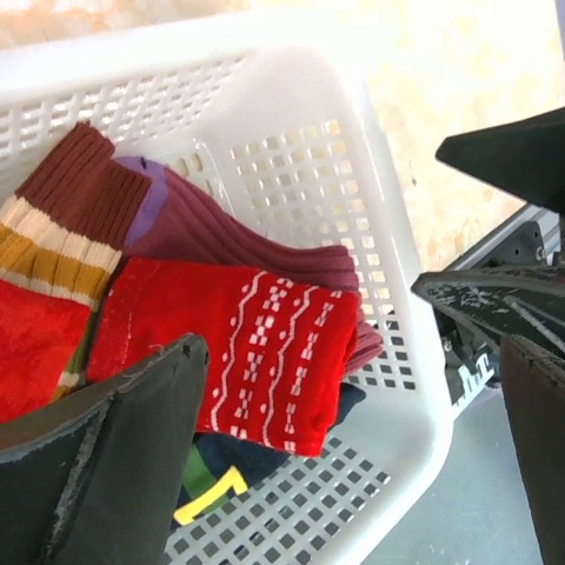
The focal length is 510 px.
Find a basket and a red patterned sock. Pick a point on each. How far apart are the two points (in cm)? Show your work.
Basket: pixel (227, 94), depth ~ 24.8 cm
Red patterned sock: pixel (276, 324), depth ~ 23.0 cm
Difference across the image ~ 11.4 cm
Depth difference = 24.8 - 23.0 = 1.8 cm
Straight-line distance = sqrt(difference across the image**2 + depth difference**2) = sqrt(11.4**2 + 1.8**2) = 11.5 cm
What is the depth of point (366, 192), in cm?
25.8
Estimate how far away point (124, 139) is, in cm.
24.2
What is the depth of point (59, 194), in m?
0.200
